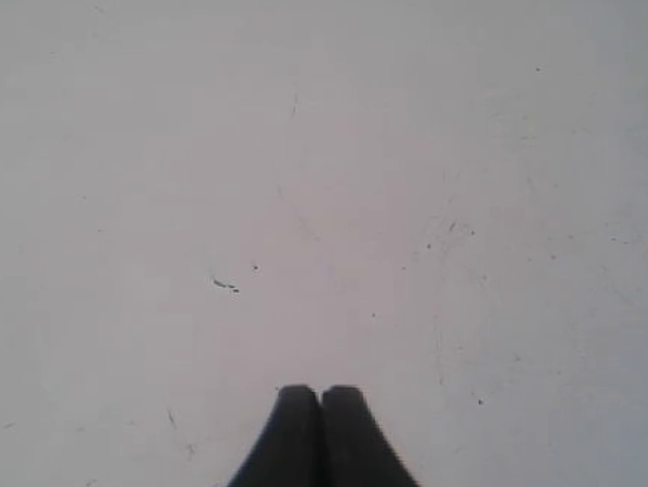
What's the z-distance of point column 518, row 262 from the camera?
31.3 centimeters

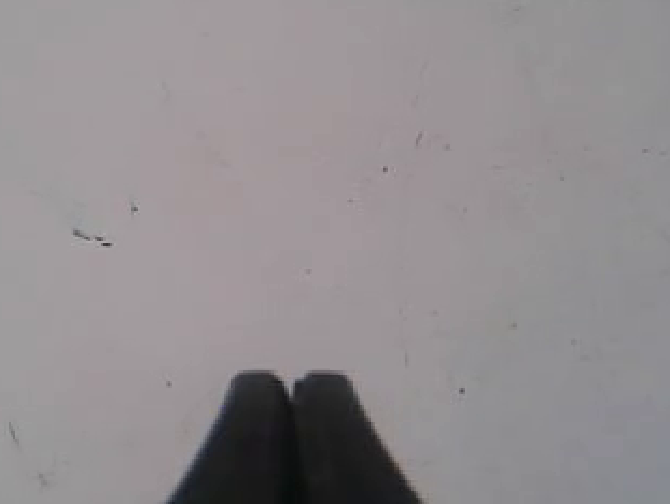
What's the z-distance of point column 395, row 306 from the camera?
28.8 centimeters

